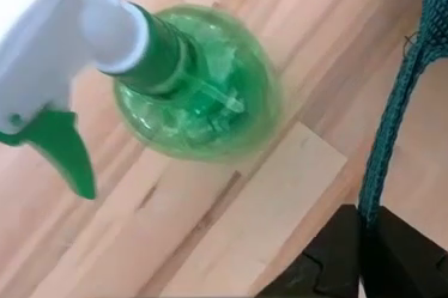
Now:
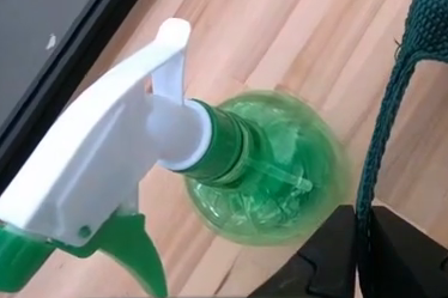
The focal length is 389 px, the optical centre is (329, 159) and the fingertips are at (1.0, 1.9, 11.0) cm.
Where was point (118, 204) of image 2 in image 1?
[50, 98]
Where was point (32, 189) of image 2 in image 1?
out of view
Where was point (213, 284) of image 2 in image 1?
[141, 192]
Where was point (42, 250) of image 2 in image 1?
out of view
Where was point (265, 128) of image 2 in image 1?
[202, 44]
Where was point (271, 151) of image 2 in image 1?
[206, 68]
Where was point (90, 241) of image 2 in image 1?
[21, 130]
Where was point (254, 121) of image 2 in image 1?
[191, 35]
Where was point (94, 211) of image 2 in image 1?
[24, 101]
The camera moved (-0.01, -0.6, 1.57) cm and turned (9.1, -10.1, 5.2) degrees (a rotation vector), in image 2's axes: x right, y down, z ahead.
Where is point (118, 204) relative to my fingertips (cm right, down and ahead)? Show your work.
In image 1: (50, 98)
Lens distortion: small
Without the rotation = (50, 98) rotated by (-9.1, 10.1, -5.2) degrees = (143, 183)
Shift in x = 143 - 118 = 25 px
Pixels from centre = 143 - 329 = -186 px
Depth = (focal length * move right - pixels from centre * move ahead) / shift = (389 * (-0.01) - (-186) * 1.57) / 25 = (-3.89 - (-292.02)) / 25 = 288.13 / 25 = 11.5 cm
Right of the camera = (x - centre x) * depth / focal length = (118 - 329) * 11.5 / 389 = -6.2 cm
Down from the camera = (y - centre y) * depth / focal length = (204 - 159) * 11.5 / 389 = 1.3 cm
From the fingertips = (right, down, depth) - fingertips = (-6.2, 1.3, 11.5) - (1.0, 1.9, 11.0) = (-7.2, -0.6, 0.5) cm
Is that point where the fingertips would close? no
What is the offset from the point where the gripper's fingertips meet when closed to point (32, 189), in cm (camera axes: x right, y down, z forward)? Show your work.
In image 1: out of view, so can't triangulate
Depth by eye ≈ 9.8 cm
Right of the camera = (x - centre x) * depth / focal length = (32 - 329) * 9.8 / 389 = -7.5 cm
Down from the camera = (y - centre y) * depth / focal length = (189 - 159) * 9.8 / 389 = 0.8 cm
From the fingertips = (right, down, depth) - fingertips = (-7.5, 0.8, 9.8) - (1.0, 1.9, 11.0) = (-8.5, -1.1, -1.2) cm
Is that point where the fingertips would close? no
